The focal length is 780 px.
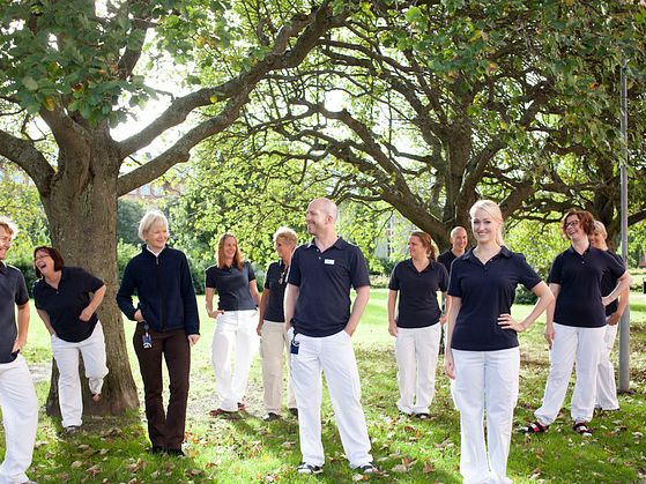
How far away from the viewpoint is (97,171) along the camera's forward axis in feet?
29.9

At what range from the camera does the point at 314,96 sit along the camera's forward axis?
17491 millimetres

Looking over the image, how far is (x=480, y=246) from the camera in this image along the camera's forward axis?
6.12m

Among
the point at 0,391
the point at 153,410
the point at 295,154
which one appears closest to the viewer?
the point at 0,391

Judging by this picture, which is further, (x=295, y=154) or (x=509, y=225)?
(x=509, y=225)

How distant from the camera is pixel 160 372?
7.30 m

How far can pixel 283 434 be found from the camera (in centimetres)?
829

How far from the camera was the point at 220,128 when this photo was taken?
32.5ft

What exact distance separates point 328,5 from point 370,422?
5088mm

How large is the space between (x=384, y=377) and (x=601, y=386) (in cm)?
452

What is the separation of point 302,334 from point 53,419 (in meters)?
3.94

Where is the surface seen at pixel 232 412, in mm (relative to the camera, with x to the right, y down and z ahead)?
(-1123, 2129, 9619)

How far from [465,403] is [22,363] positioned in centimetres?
350

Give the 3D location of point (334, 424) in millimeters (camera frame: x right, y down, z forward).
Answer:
(129, 2060, 8762)

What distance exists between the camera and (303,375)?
21.7ft

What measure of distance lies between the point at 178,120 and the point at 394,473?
5106 mm

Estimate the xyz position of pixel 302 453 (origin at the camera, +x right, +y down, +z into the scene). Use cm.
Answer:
(-18, 187, 685)

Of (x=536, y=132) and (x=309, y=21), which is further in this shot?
(x=536, y=132)

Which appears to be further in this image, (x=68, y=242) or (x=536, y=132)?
(x=536, y=132)

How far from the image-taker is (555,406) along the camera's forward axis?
321 inches

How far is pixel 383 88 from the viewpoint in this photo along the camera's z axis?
15.7m

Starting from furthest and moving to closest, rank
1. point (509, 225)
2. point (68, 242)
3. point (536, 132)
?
point (509, 225) > point (536, 132) > point (68, 242)

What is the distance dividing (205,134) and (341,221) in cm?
1568
